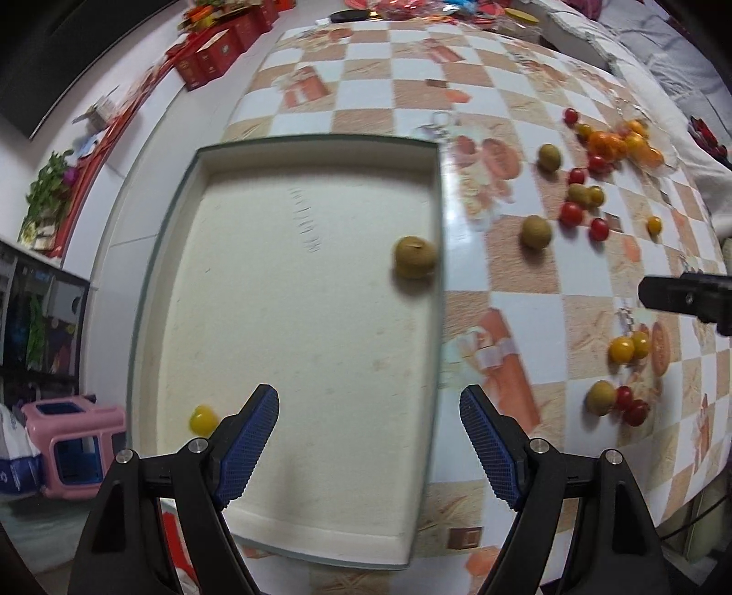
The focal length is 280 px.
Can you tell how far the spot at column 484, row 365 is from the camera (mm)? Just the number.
176
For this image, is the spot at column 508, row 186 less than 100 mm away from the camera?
No.
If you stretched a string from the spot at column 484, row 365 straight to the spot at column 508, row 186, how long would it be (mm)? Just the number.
152
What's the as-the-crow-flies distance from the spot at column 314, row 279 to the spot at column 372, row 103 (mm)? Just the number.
206
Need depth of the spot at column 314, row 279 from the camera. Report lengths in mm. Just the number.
189
